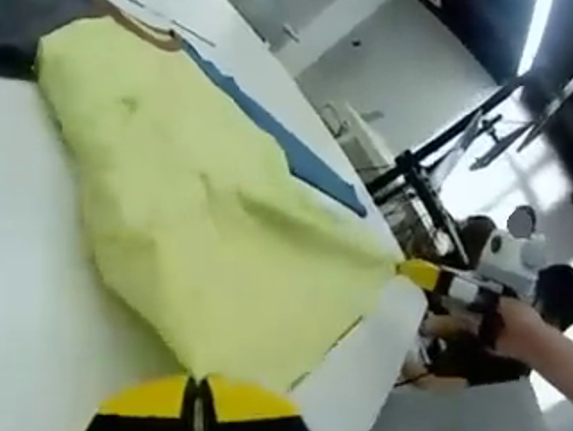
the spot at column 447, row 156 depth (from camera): 97 cm
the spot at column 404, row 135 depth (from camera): 475 cm
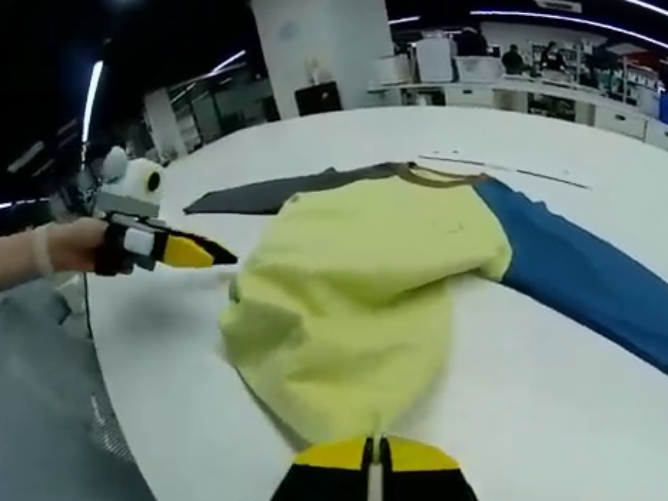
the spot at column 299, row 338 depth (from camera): 18 cm
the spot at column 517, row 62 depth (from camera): 383 cm
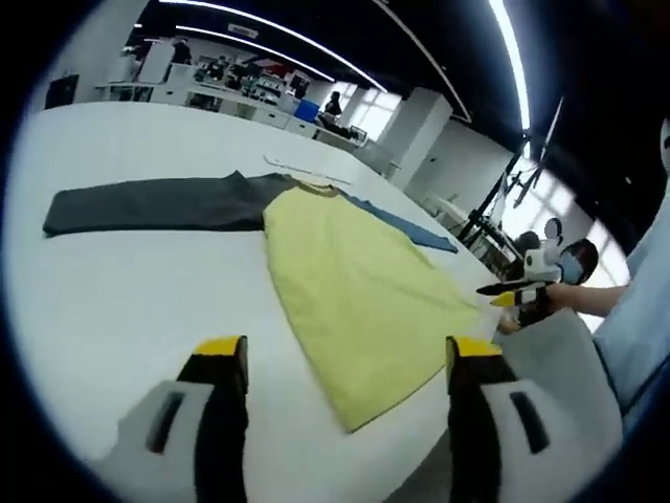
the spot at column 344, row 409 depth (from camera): 13 cm
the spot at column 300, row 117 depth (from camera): 228 cm
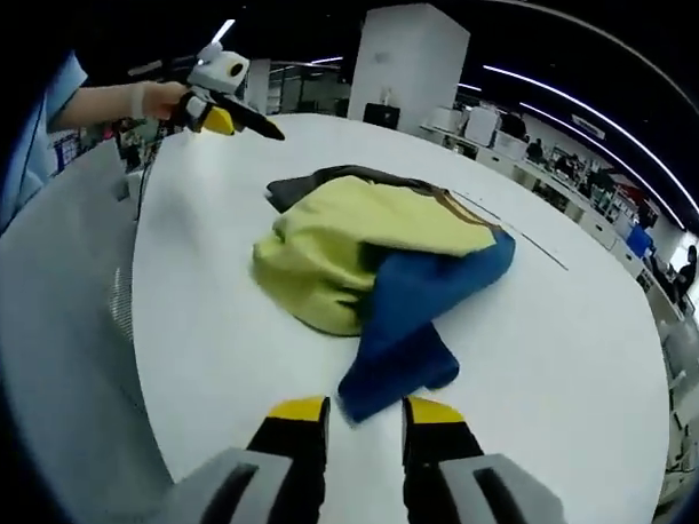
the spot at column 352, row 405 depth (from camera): 12 cm
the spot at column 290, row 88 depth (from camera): 450 cm
